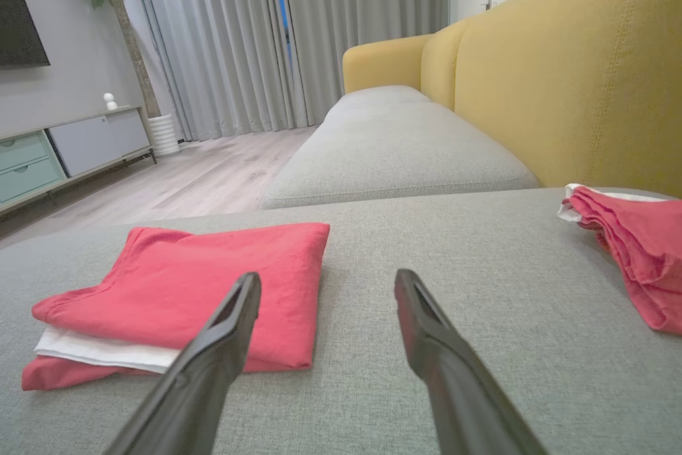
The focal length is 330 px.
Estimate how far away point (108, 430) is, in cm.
19.9
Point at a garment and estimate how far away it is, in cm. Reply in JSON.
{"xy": [207, 281], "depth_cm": 24.9}
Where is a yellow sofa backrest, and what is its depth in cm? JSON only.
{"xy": [598, 86], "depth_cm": 47.8}
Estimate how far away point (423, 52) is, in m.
2.252
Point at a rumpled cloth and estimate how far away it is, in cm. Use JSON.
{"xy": [679, 255], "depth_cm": 20.8}
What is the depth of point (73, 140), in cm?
212.9
